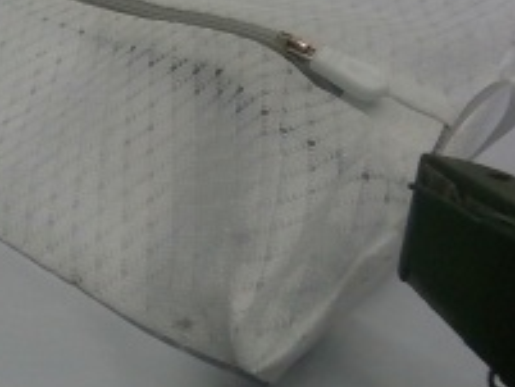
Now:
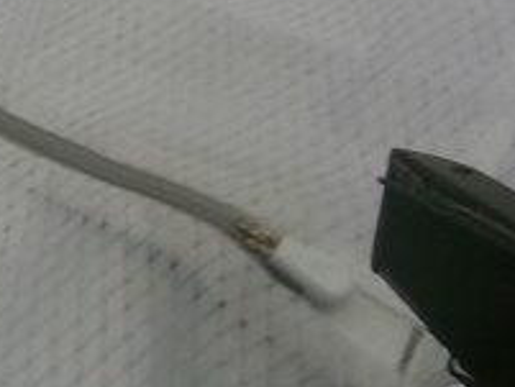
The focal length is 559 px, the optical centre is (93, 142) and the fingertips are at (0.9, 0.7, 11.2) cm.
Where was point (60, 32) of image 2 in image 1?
out of view
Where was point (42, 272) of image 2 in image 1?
[91, 89]
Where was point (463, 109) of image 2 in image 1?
out of view
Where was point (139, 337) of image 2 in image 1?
[184, 131]
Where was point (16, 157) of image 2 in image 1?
[67, 5]
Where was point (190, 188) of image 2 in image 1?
[234, 19]
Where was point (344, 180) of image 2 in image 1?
[380, 16]
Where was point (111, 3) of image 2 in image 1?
out of view
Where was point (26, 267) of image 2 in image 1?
[76, 88]
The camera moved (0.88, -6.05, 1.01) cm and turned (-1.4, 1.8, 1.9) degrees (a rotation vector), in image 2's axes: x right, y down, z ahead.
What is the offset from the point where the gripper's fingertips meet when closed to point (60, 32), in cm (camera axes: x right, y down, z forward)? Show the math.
Match in image 1: out of view, so can't triangulate
Depth by eye ≈ 22.1 cm
Right of the camera = (x - centre x) × depth / focal length = (60 - 93) × 22.1 / 559 = -1.3 cm
Down from the camera = (y - centre y) × depth / focal length = (32 - 142) × 22.1 / 559 = -4.3 cm
From the fingertips = (right, down, depth) - fingertips = (-1.3, -4.3, 22.1) - (0.9, 0.7, 11.2) = (-2.2, -5.0, 10.9) cm
Between the fingers? no
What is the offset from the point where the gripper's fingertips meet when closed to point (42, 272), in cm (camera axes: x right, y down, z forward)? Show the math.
Match in image 1: (91, 89)
Lens distortion: small
Without the rotation = (91, 89) rotated by (1.4, -1.8, -1.9) degrees = (71, 76)
Shift in y = 76 - 272 = -196 px
Pixels from centre = 76 - 142 = -66 px
Depth = (focal length × move down - pixels from centre × move ahead) / shift = (559 × (-6.05) - (-66) × 1.01) / (-196) = (-3381.95 - (-66.66)) / (-196) = -3315.29 / (-196) = 16.9 cm
Right of the camera = (x - centre x) × depth / focal length = (42 - 93) × 16.9 / 559 = -1.5 cm
Down from the camera = (y - centre y) × depth / focal length = (272 - 142) × 16.9 / 559 = 3.9 cm
From the fingertips = (right, down, depth) - fingertips = (-1.5, 3.9, 16.9) - (0.9, 0.7, 11.2) = (-2.4, 3.2, 5.7) cm
Between the fingers? no
